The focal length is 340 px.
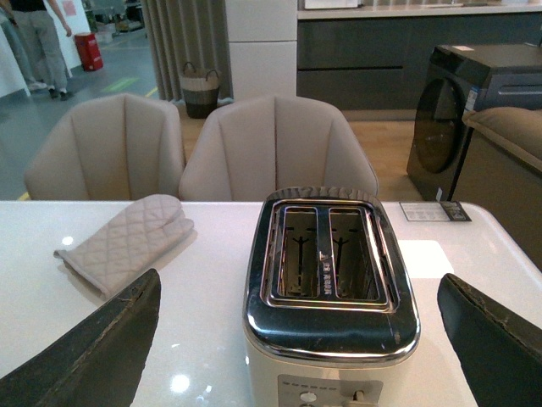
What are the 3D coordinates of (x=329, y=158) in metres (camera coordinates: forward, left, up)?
(0.896, -0.156, 0.128)

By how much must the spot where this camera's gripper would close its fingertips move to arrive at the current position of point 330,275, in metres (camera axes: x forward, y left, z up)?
(0.219, -0.049, -0.042)

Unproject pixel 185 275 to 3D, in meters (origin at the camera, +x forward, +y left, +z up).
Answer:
(0.587, 0.148, -0.118)

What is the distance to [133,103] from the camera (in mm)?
949

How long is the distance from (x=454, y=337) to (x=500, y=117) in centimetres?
164.4

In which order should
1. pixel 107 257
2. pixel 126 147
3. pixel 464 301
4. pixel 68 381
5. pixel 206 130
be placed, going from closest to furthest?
1. pixel 68 381
2. pixel 464 301
3. pixel 107 257
4. pixel 206 130
5. pixel 126 147

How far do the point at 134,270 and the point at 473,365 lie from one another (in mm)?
556

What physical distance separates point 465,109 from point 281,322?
1781mm

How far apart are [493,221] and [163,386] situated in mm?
698

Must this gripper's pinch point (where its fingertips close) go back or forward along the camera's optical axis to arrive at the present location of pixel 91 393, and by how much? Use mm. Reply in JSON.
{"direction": "back", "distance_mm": 33}

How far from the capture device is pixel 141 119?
93.8 centimetres

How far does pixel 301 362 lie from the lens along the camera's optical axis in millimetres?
260

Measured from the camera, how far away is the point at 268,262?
340mm

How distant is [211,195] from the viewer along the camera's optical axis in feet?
2.83

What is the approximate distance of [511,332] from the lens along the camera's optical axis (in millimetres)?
74

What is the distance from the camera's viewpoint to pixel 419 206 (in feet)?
2.47

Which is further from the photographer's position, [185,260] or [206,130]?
[206,130]

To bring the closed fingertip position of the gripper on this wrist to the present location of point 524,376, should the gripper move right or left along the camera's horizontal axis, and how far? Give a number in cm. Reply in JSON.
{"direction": "right", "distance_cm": 4.6}

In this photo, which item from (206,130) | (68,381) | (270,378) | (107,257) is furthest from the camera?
(206,130)

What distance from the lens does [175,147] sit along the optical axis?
2.922ft

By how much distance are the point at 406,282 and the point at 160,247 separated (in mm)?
441

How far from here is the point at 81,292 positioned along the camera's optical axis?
557 mm

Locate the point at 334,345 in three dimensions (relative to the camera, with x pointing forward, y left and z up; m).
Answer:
(0.261, -0.050, -0.107)

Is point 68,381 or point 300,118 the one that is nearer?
point 68,381

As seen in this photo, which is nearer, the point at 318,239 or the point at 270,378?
the point at 270,378

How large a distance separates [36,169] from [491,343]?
1078 mm

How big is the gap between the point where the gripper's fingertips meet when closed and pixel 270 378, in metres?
0.21
